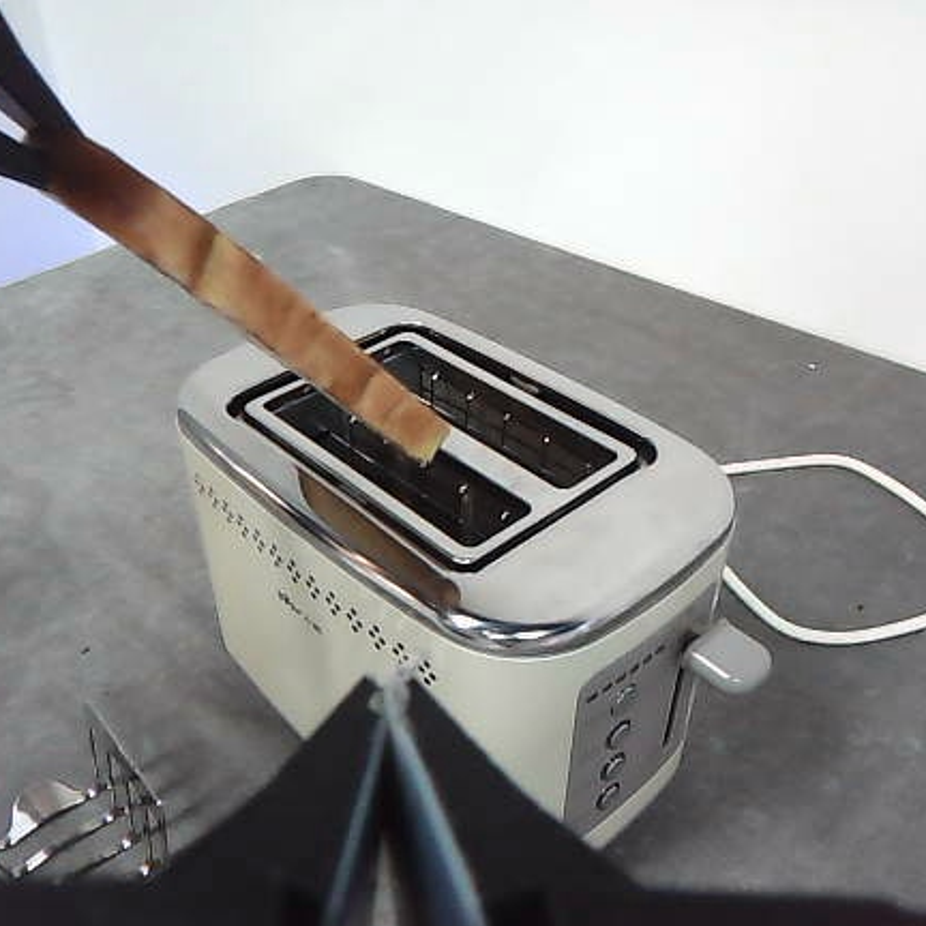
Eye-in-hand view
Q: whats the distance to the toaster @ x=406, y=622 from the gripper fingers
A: 0.217 m
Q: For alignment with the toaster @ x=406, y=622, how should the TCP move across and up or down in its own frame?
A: right: 0.003 m, then down: 0.092 m
